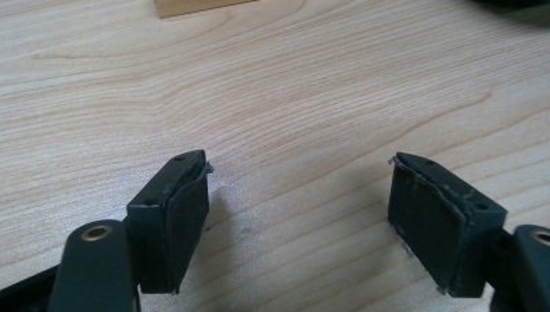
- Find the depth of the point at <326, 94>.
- 133 millimeters
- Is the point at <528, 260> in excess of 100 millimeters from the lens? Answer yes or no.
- no
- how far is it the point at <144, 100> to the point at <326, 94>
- 80 millimeters
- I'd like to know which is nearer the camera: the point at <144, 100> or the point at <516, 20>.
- the point at <144, 100>
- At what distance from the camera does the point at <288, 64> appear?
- 142 millimeters
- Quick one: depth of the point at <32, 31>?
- 149 millimeters
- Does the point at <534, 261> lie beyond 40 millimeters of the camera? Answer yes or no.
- yes
